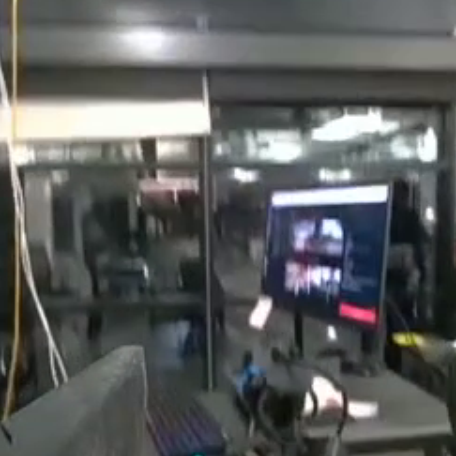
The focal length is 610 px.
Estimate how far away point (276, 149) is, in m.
3.656
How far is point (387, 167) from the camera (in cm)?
382.1
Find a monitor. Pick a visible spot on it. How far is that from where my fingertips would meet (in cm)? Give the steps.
Where the fingertips would meet: at (307, 367), depth ≈ 10.9 cm
Monitor: at (325, 220), depth ≈ 143.7 cm
Ahead = object depth - fingertip depth = 143.7 - 10.9 = 132.8 cm
Right of the fingertips ≈ 17.2 cm
Down from the fingertips ≈ -12.1 cm
Straight-line distance = √(ahead² + right² + down²) = √(132.8² + 17.2² + (-12.1)²) = 134.5 cm
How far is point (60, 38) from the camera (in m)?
3.181
